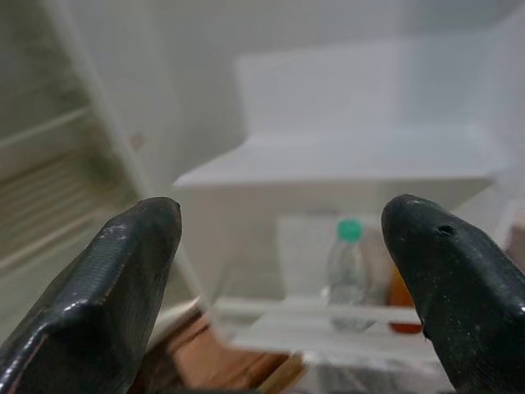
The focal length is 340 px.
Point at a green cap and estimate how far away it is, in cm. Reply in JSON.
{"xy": [349, 227], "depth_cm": 39.4}
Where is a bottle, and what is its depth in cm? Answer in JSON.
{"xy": [347, 272], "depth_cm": 44.5}
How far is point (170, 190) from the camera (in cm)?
35.4
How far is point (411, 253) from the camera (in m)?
0.085
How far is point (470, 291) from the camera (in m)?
0.065
